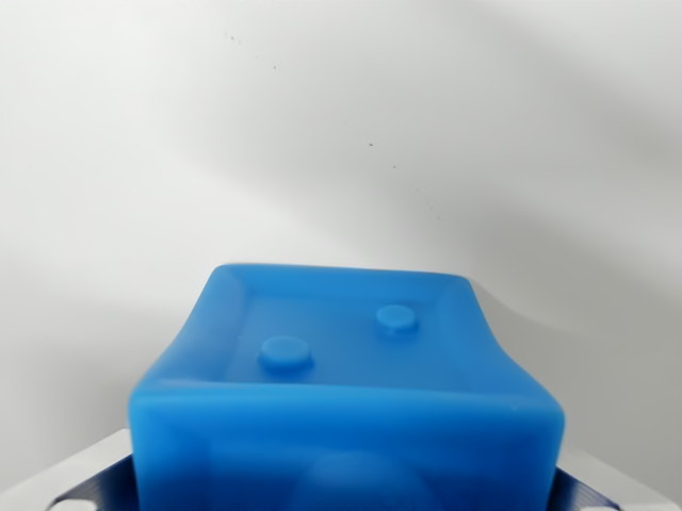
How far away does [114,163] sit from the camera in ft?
0.358

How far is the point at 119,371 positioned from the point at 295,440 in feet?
0.222

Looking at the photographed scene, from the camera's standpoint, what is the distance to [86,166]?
4.31 inches

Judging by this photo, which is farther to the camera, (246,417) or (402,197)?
(402,197)

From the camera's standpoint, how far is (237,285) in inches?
4.05

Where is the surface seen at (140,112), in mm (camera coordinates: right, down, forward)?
(-41, -28, 106)

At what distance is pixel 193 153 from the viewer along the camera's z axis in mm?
109

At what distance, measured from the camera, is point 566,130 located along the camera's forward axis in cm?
10.7

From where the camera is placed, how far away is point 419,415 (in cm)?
7.0

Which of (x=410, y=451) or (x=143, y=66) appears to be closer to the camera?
(x=410, y=451)

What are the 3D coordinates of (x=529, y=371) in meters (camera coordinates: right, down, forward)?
(0.041, 0.026, 0.122)

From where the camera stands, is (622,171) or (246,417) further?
(622,171)

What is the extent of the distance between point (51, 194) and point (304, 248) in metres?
0.052

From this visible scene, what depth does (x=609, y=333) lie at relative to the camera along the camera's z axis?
0.120m

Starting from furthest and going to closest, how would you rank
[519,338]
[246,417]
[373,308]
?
[519,338] → [373,308] → [246,417]

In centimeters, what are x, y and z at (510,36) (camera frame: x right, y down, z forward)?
(3.0, -4.2, 10.3)

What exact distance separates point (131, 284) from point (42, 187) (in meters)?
0.026

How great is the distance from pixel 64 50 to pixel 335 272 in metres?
0.066

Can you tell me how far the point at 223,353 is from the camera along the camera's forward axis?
8.1 centimetres

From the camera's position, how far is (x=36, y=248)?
0.374 feet

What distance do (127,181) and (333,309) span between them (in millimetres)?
50

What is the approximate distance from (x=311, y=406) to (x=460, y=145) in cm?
6.3

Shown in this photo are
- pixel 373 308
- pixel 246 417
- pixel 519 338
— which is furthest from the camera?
pixel 519 338
